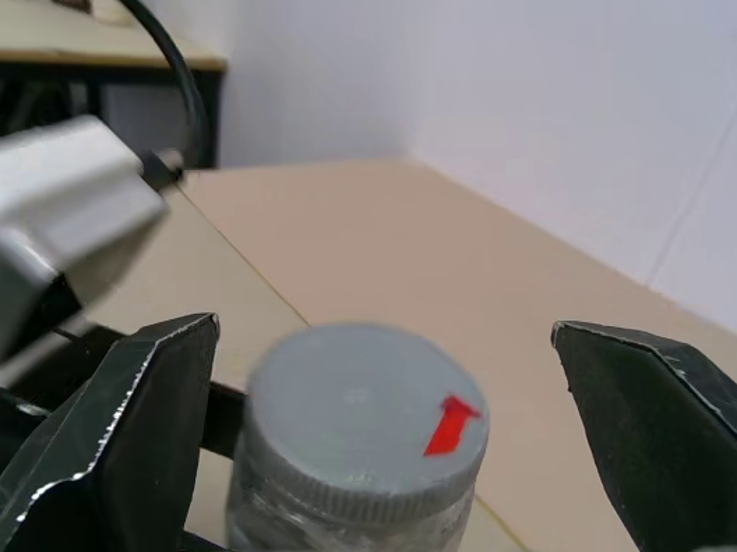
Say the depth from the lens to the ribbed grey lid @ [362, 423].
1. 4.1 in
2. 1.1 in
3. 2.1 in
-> 1.
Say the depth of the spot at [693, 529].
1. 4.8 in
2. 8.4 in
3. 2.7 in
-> 3.
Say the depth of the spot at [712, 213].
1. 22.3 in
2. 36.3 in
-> 1.
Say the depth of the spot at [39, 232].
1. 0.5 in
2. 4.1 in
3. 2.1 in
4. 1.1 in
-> 2.
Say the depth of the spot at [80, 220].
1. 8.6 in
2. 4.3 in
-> 2.
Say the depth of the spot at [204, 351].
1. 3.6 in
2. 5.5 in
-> 1.
